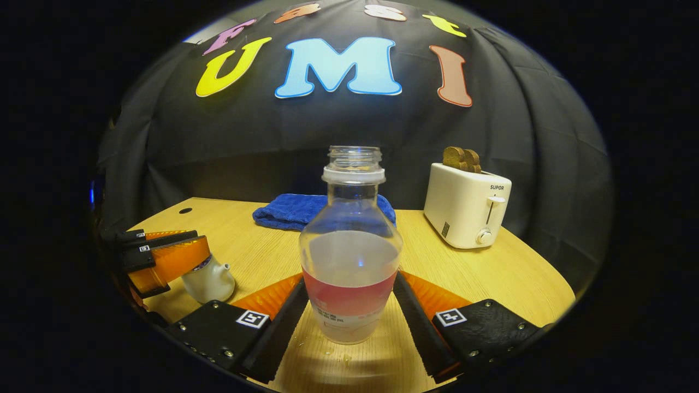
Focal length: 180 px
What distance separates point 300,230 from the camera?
Approximately 35.5 cm.
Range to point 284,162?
Approximately 45.0 cm.
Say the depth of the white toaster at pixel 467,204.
Approximately 25.2 cm.
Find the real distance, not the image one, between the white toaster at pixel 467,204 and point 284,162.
Approximately 45.7 cm.
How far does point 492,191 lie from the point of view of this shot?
Approximately 22.2 cm.
